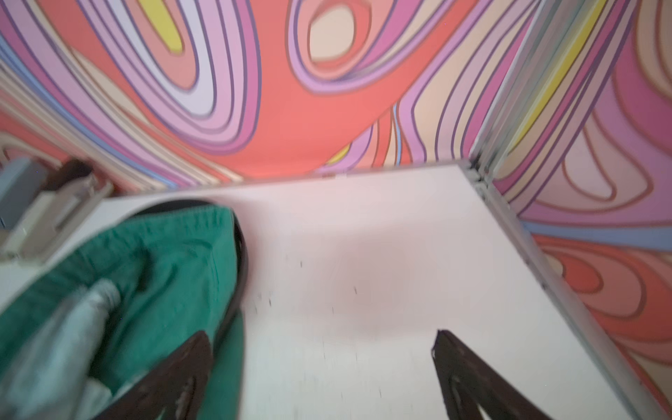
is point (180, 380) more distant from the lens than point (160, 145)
No

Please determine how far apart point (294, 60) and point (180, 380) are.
approx 33.2 centimeters

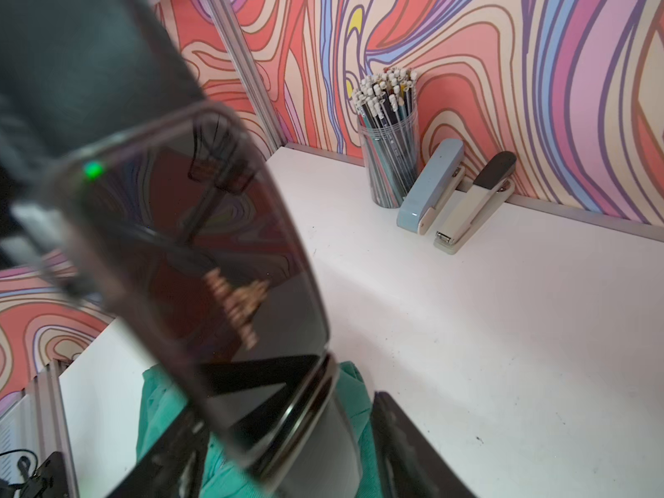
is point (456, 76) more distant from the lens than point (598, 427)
Yes

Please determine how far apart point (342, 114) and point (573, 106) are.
approx 35.5 centimeters

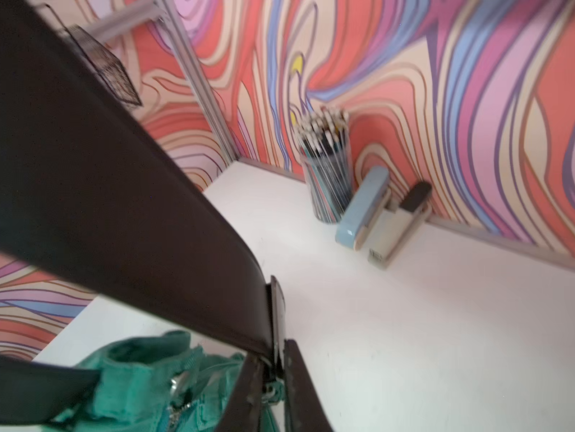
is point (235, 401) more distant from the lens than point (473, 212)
No

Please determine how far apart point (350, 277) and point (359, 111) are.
approx 26.7 centimeters

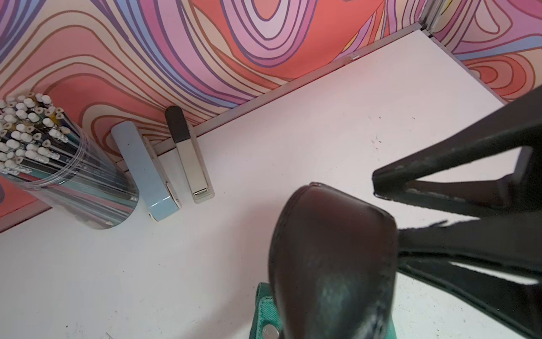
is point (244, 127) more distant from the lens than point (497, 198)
Yes

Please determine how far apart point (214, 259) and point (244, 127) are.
approx 22.8 centimeters

